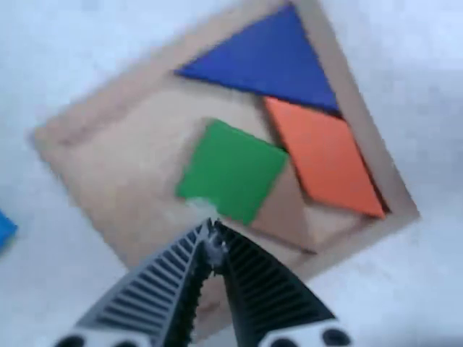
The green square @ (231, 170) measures four centimetres across.
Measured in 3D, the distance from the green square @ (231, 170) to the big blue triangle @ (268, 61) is four centimetres.
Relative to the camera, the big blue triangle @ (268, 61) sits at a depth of twelve centimetres.
